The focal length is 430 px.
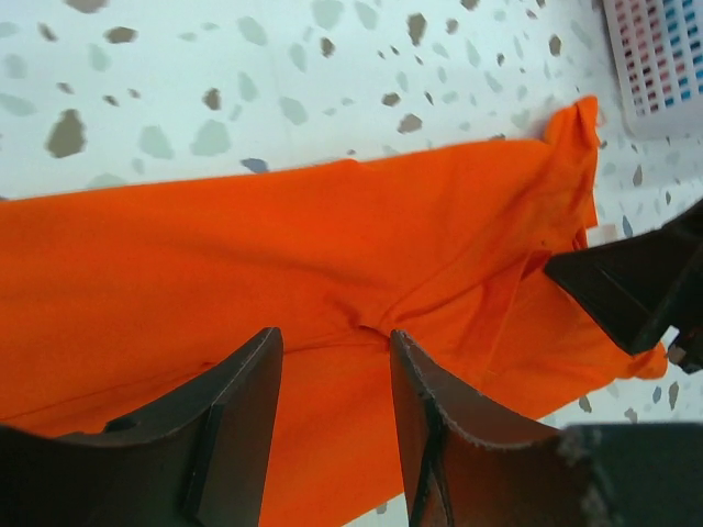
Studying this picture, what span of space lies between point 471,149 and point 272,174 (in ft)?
0.461

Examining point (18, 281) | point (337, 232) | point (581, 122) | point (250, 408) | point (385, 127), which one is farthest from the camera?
point (581, 122)

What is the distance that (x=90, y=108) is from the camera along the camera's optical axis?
0.689ft

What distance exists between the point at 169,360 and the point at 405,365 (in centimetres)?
15.1

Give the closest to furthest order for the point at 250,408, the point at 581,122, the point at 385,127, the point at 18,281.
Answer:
the point at 250,408, the point at 18,281, the point at 385,127, the point at 581,122

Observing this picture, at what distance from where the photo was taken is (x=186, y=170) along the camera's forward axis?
228 mm

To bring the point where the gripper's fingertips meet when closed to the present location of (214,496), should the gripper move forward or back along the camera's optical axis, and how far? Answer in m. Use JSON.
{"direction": "back", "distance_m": 0.073}

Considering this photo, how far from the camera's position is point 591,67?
37.7cm

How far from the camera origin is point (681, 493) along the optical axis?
0.101 feet

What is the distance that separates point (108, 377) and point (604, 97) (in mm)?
439

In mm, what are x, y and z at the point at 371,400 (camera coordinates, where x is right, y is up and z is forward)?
(8, -81, 261)

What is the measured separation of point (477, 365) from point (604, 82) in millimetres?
293

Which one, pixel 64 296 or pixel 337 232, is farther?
pixel 337 232

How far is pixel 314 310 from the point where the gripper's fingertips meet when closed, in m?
0.100

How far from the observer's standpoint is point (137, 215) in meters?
0.213

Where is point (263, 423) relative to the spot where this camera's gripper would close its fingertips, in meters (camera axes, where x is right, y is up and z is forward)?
(-0.017, -0.017, -0.034)

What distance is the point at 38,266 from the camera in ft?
0.630

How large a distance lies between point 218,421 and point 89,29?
0.227 m

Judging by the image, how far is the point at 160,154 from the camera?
22.3 cm

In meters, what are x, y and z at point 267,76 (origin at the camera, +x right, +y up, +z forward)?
(-0.053, 0.112, 0.250)

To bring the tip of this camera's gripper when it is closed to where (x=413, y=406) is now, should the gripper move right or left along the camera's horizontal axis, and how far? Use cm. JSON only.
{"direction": "right", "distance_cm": 2.0}

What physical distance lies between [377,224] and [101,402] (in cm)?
17.4

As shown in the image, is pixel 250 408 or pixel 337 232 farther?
pixel 337 232

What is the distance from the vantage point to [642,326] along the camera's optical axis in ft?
0.721

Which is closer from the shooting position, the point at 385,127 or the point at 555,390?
the point at 385,127

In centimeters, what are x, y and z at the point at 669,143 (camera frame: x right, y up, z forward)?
(31.1, 12.4, 42.3)

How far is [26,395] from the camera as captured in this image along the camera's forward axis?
0.619ft
